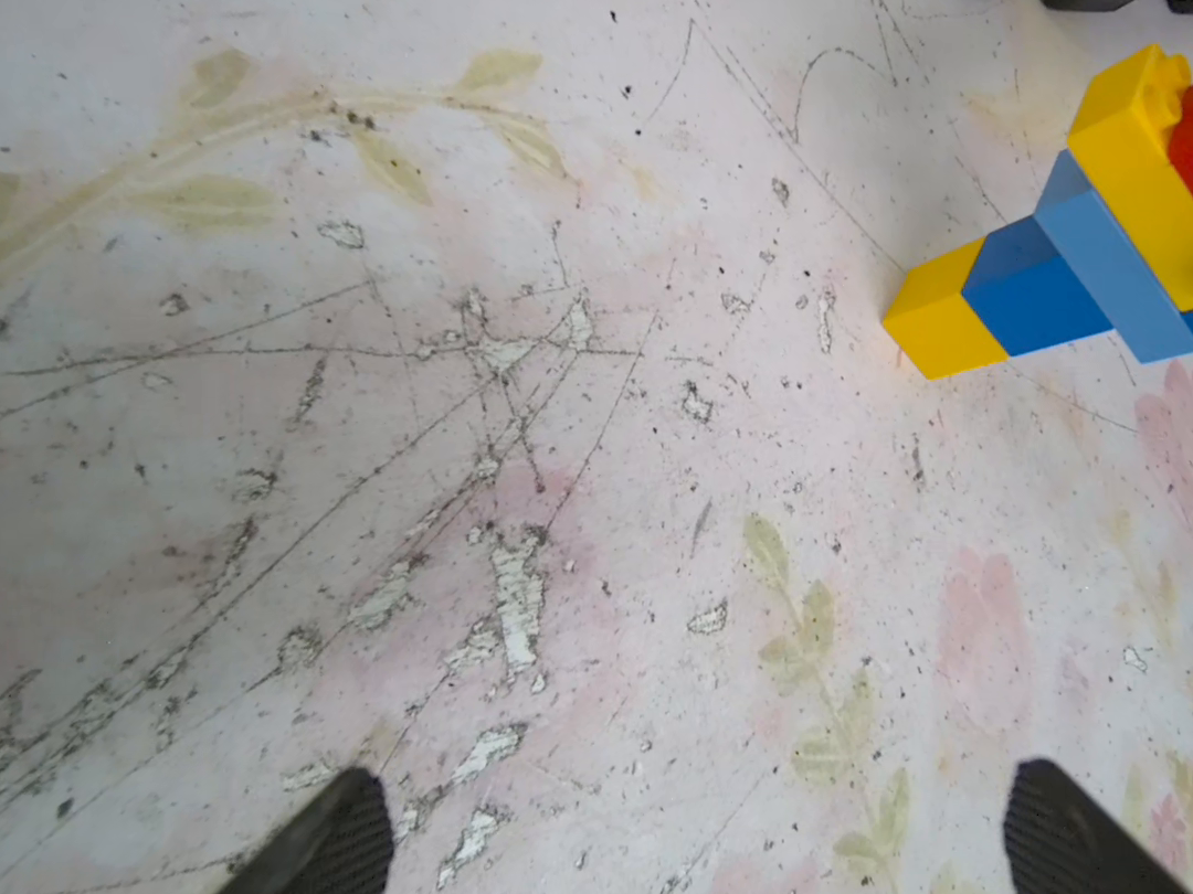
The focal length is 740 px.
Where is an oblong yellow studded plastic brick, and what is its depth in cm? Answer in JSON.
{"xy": [1129, 114], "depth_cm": 19.3}
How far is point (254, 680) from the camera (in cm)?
16.5
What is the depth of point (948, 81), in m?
0.347
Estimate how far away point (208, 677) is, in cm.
16.1
